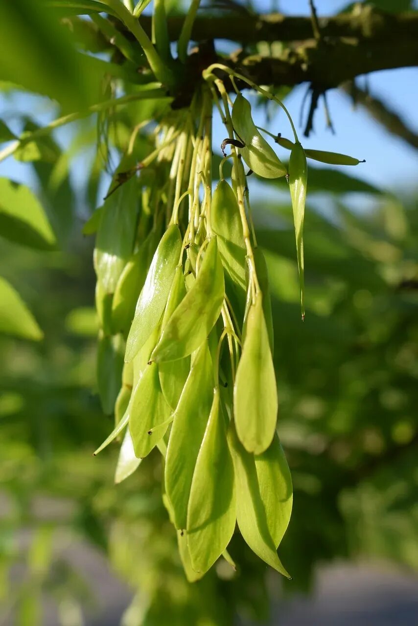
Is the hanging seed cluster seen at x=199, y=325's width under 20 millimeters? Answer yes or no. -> no
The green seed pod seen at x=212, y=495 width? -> 0.9 centimeters
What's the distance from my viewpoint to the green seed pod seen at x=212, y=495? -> 18.4 centimeters
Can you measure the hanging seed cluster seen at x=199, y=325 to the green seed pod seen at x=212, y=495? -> 3.5 centimeters
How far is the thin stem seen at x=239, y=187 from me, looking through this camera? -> 20.2 centimeters
